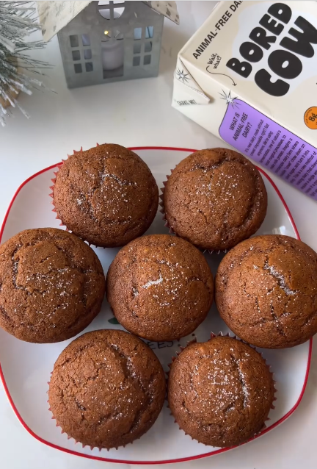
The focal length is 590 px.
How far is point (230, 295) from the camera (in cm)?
40.4
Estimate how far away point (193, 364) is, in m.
0.396
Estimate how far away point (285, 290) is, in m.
0.387
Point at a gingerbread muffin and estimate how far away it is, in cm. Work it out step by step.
Location: (107, 388)
Edges: (76, 439), (138, 339)
Apparent size = √((138 − 76)² + (439 − 339)²) = 118 px
True size ≈ 7.7 cm
Depth = focal length × true size / apparent size = 590 × 7.7 / 118 = 38.5 cm
